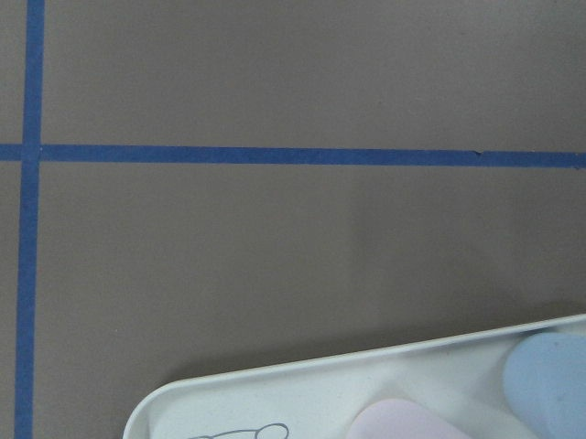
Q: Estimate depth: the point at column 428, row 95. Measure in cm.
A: about 26.4 centimetres
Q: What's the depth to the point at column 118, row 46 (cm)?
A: about 25.1 centimetres
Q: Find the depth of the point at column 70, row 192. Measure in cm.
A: about 24.5 centimetres
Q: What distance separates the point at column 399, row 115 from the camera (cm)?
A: about 26.2 centimetres
